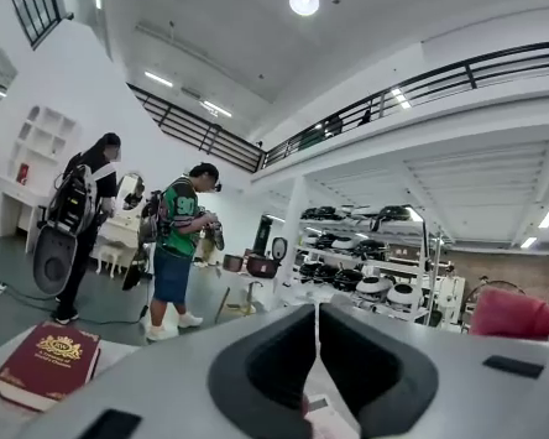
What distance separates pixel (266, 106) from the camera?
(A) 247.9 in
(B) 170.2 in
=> A
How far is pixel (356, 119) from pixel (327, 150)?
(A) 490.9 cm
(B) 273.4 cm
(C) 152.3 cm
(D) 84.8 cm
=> D
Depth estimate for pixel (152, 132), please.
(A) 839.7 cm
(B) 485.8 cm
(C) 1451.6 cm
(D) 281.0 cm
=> D
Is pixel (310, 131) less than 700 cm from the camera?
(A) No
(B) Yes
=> B
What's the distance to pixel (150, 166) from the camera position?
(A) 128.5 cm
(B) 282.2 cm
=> B
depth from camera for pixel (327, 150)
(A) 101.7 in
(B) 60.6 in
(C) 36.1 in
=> A
